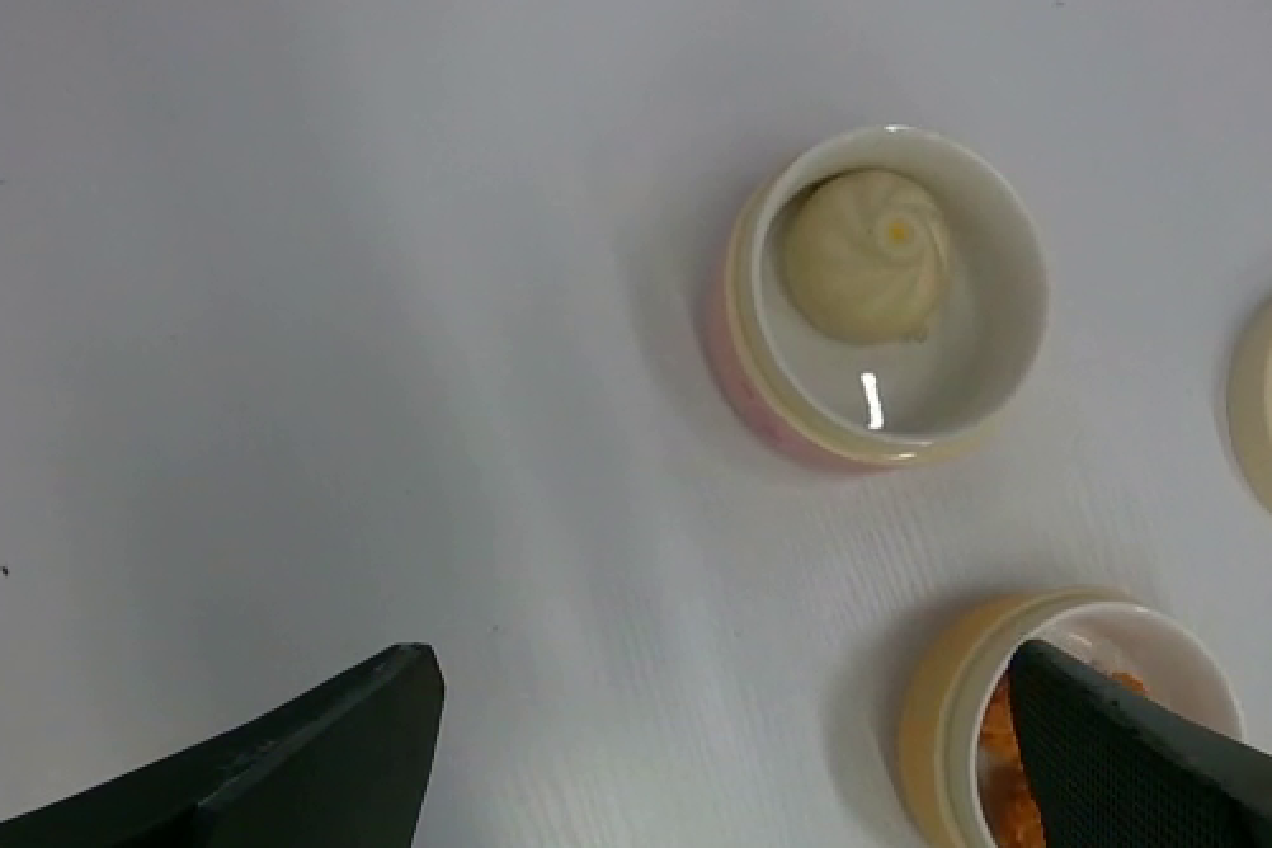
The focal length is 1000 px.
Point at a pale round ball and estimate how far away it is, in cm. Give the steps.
Location: (861, 255)
Endpoints: (860, 168), (877, 342)
Apparent span = √((877 - 860)² + (342 - 168)²) = 175 px
Physical span ≈ 5.9 cm
Depth = focal length × physical span / apparent span = 1000 × 5.9 / 175 = 33.7 cm
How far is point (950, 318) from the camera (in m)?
0.372
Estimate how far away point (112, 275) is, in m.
0.319
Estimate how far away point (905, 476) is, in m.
0.379
